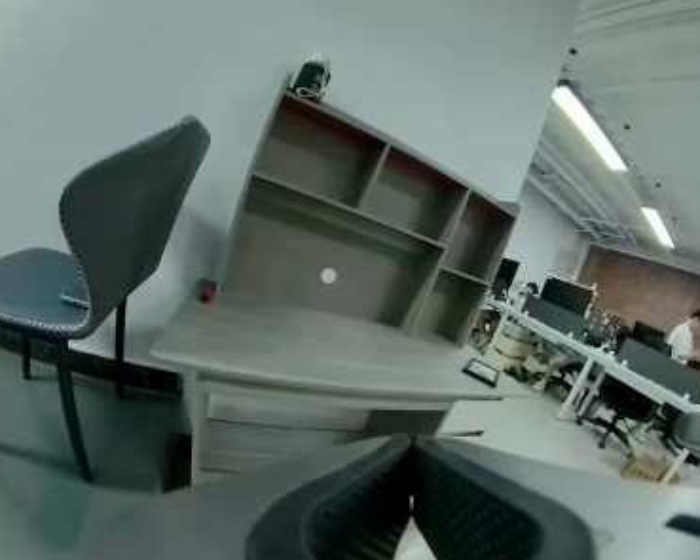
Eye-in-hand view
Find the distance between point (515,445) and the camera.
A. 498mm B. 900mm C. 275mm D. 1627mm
D
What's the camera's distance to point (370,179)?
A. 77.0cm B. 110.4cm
A
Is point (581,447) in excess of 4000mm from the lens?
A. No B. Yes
A
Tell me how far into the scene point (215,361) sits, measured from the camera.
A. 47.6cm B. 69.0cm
A
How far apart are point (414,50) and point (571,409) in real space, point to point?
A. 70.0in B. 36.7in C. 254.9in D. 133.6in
D
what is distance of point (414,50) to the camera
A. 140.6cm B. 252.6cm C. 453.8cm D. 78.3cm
D
